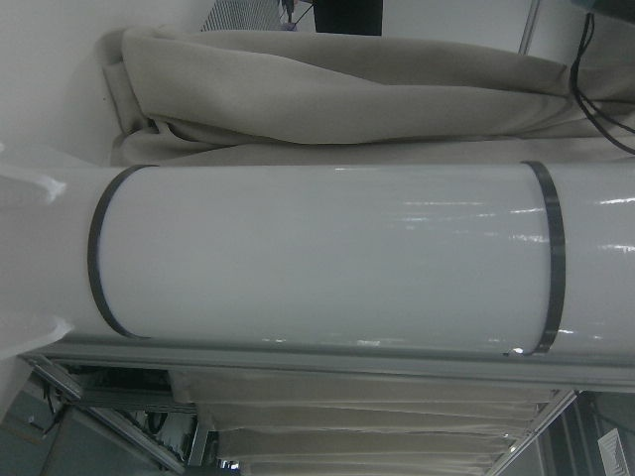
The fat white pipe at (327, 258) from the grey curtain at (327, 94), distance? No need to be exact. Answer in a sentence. The real-world distance between the fat white pipe at (327, 258) and the grey curtain at (327, 94) is approximately 40 cm.
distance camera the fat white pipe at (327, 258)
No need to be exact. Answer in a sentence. The z-distance from the camera to the fat white pipe at (327, 258) is 26 cm.
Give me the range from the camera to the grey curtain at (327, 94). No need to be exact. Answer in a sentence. Measured from the camera, the grey curtain at (327, 94) is 60 cm away.
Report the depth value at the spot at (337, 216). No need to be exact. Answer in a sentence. The spot at (337, 216) lies at roughly 26 cm from the camera.
